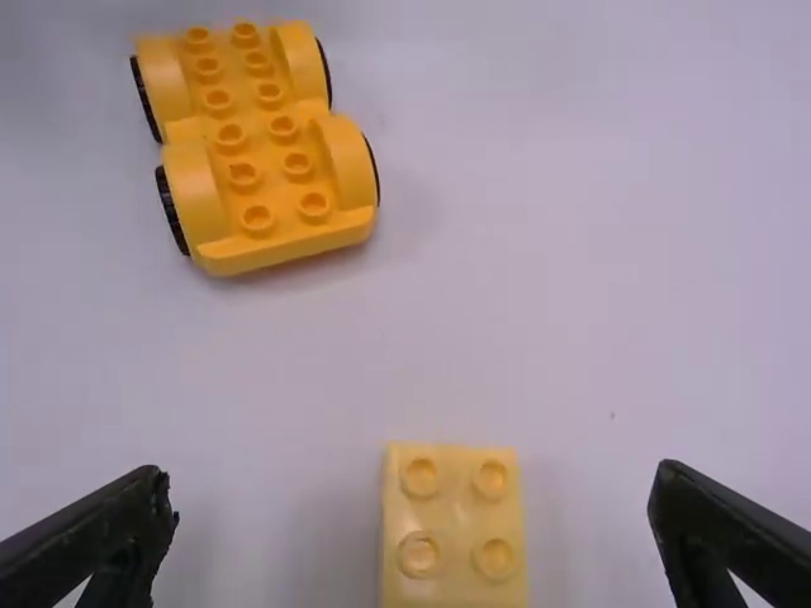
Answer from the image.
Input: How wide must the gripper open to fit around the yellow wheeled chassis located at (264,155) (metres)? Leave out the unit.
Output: 0.05
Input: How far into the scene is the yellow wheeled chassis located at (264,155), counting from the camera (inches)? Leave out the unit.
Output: 6
